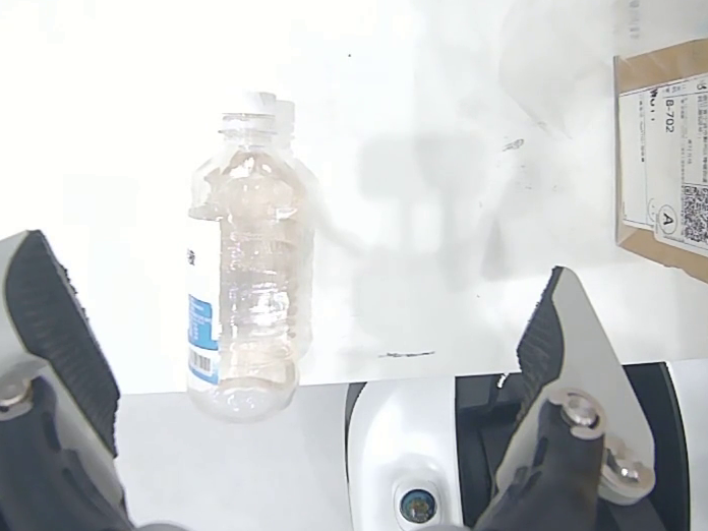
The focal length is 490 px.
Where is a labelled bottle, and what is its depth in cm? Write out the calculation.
Location: (248, 215)
Edges: (249, 94), (249, 420)
Apparent span = 420 - 94 = 326 px
Physical span ≈ 18.8 cm
Depth = focal length · physical span / apparent span = 490 · 18.8 / 326 = 28.3 cm
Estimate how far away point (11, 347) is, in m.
0.090
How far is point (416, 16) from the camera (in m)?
0.277
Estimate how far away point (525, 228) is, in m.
0.297
